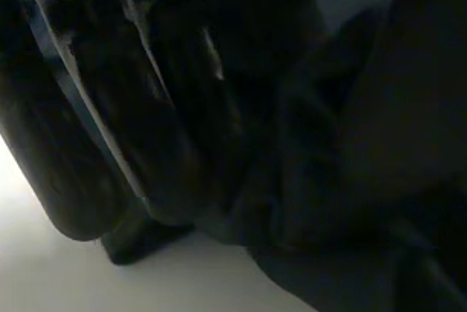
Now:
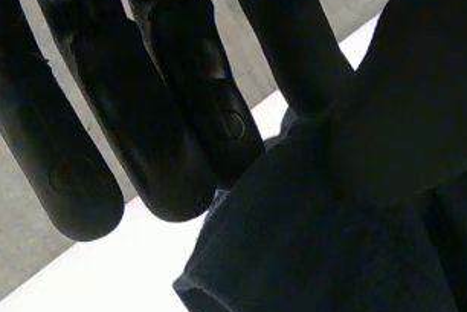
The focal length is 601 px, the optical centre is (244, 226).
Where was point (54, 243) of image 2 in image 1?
out of view
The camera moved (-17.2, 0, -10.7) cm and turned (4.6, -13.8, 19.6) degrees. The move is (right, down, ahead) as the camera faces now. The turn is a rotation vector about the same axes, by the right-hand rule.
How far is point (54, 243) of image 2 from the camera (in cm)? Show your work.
Same point in image 1: out of view, so can't triangulate
Depth ≈ 72.3 cm
